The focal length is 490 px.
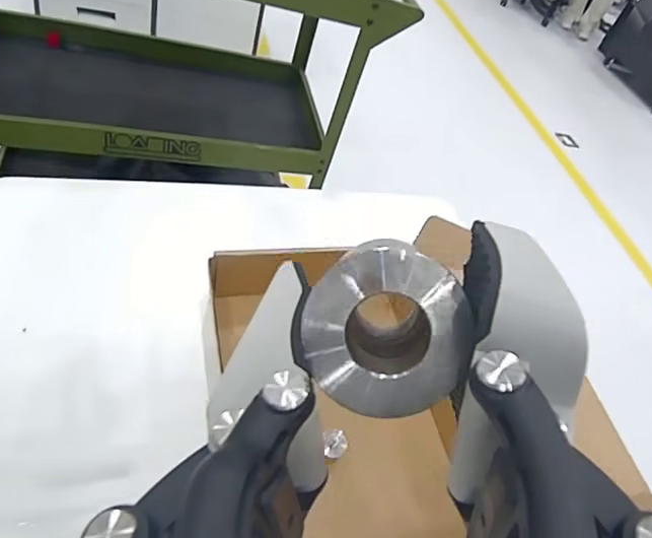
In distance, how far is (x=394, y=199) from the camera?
72.0 centimetres

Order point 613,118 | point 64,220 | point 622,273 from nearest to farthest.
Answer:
point 64,220, point 622,273, point 613,118

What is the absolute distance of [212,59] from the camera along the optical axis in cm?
116.9

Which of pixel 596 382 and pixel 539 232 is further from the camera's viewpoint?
pixel 539 232

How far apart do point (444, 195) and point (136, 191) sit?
1344 mm

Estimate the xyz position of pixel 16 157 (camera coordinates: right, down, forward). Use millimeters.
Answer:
(-626, -226, 1077)

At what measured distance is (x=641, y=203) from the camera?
87.72 inches

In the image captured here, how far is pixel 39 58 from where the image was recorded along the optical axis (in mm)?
1034

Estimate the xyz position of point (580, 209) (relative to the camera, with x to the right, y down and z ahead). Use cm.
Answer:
(110.2, -26.3, 199.3)

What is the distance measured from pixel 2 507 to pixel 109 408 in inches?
3.99

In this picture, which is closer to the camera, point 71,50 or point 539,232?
point 71,50

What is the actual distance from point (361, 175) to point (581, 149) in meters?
1.44

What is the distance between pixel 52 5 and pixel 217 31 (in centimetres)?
51.7

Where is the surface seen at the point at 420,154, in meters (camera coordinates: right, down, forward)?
(0.363, -0.457, 1.913)

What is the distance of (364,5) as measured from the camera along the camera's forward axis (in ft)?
2.55

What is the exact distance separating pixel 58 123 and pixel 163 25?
1132 mm

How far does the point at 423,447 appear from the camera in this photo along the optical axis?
47.6 cm

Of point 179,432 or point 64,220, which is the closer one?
point 179,432

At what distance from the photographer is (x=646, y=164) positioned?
2.54m

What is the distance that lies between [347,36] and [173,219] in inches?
85.96

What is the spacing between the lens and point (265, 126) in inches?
41.95

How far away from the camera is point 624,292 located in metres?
1.70

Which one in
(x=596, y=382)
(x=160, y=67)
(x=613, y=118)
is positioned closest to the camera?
(x=160, y=67)
